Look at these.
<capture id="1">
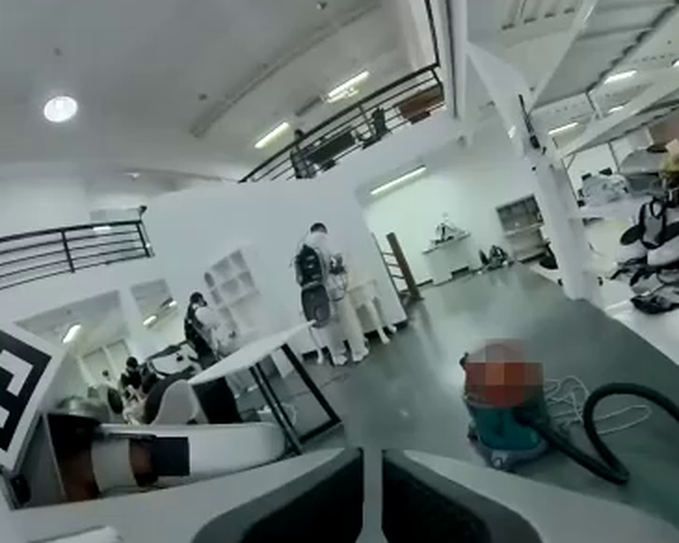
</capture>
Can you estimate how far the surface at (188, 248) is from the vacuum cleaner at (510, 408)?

4.86 metres

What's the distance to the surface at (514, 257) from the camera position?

4.97 metres

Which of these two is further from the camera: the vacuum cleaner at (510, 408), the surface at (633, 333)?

the surface at (633, 333)

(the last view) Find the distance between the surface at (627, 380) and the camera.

0.84 metres

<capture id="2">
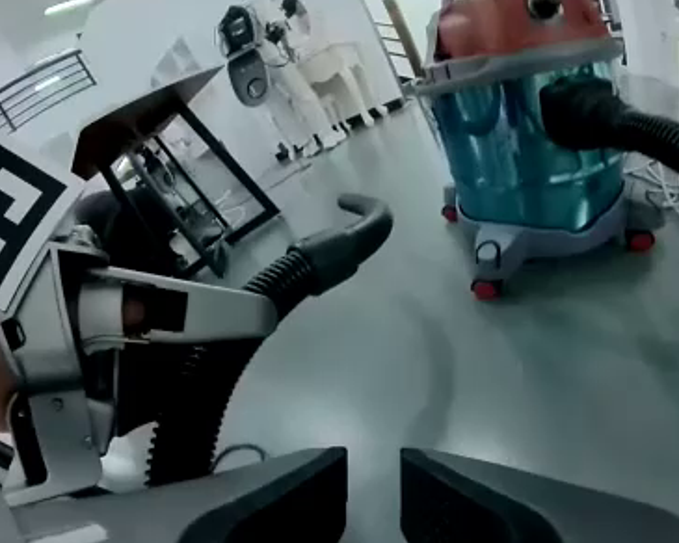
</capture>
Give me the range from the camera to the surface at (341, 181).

1.44 metres

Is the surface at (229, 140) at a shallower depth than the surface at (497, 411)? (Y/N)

N

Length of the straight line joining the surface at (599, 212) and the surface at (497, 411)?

0.34 metres

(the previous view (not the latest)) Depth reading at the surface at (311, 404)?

2.38 metres

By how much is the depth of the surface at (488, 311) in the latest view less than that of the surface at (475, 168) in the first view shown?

4.81 metres

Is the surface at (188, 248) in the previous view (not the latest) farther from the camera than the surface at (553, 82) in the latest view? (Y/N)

Y

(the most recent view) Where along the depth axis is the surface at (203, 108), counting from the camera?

3.16 metres

